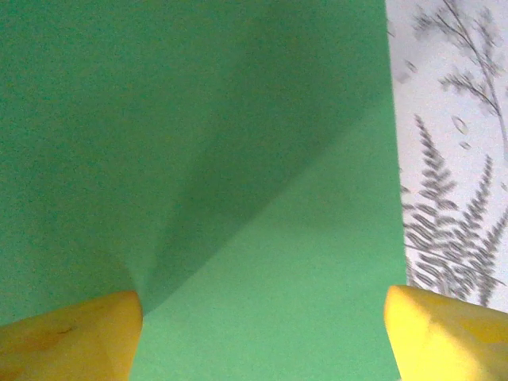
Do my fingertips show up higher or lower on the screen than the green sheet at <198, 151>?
Lower

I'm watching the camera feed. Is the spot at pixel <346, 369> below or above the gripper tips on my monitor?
Below

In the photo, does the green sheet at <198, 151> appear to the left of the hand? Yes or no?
Yes

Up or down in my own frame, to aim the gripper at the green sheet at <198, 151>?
Up

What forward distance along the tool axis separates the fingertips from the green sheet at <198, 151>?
2.2 centimetres

